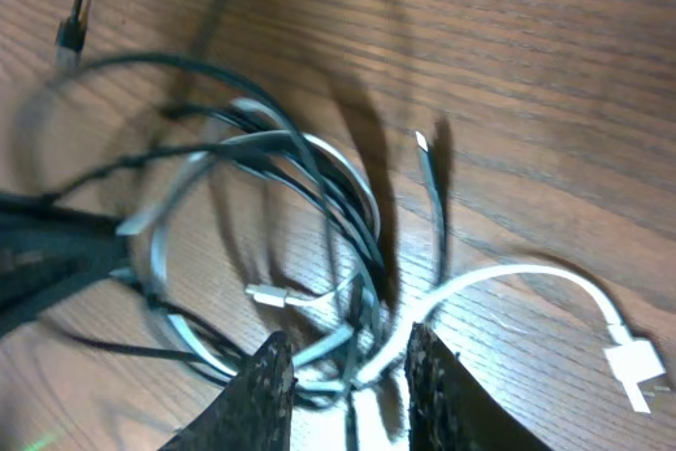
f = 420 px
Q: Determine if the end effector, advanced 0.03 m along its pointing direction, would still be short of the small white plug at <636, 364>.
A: yes
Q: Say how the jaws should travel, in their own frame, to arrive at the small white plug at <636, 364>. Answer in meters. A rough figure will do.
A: Move the gripper 0.12 m to the right, 0.05 m down and 0.06 m forward.
